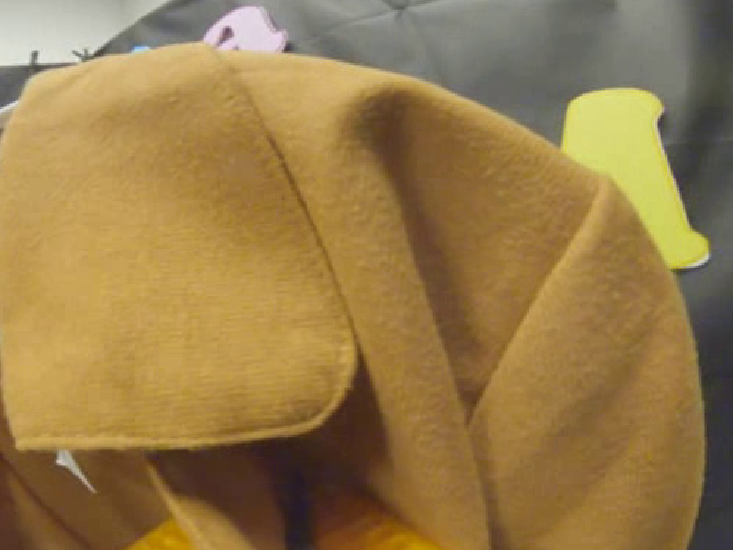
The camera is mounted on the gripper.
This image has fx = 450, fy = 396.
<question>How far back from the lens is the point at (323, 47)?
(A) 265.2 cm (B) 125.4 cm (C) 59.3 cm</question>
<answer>C</answer>
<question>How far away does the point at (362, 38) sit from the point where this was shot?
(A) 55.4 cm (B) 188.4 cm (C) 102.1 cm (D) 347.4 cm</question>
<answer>A</answer>
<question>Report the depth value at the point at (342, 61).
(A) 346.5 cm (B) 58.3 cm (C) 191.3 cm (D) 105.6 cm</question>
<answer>B</answer>
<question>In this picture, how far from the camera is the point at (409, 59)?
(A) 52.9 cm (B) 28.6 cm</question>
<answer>A</answer>
